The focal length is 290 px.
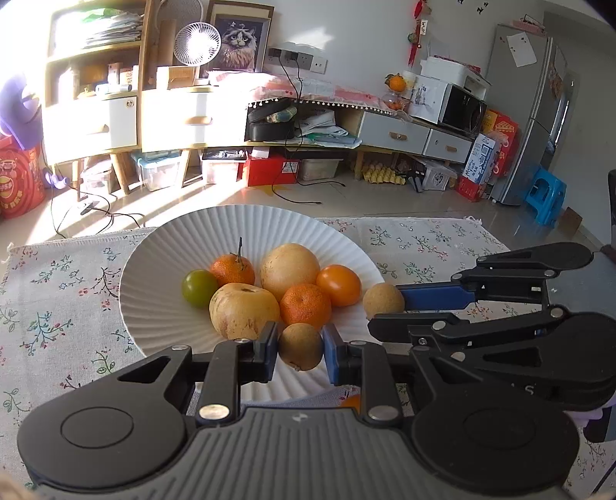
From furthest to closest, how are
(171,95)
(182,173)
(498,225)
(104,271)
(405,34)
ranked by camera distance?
(498,225), (405,34), (182,173), (171,95), (104,271)

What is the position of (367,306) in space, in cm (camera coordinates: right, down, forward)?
(4.2, 2.6, 17.1)

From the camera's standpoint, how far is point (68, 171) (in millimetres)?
792

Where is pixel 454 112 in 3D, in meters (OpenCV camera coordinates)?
(0.871, -0.846, 1.271)

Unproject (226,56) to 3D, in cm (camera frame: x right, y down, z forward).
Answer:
(-30.6, -87.4, 95.4)

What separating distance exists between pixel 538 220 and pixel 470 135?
111.3 cm

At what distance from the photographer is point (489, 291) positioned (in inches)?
5.77

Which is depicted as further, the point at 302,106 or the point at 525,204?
the point at 525,204

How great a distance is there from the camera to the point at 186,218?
0.843ft

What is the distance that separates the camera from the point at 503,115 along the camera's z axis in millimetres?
1356

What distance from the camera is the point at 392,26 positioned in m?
1.104

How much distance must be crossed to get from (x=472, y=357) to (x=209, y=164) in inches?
44.51

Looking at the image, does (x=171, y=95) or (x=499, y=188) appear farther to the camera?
(x=499, y=188)

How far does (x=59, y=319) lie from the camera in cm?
17.4

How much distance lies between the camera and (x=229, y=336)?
18.0 centimetres

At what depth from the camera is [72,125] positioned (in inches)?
25.99

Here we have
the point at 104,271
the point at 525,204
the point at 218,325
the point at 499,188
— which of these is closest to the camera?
the point at 218,325

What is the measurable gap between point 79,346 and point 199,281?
0.112 m

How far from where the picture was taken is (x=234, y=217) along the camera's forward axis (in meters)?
0.281

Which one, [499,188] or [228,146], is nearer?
[228,146]

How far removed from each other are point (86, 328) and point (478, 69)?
191.8 cm

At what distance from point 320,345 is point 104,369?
152 mm

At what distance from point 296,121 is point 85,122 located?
2.727 feet
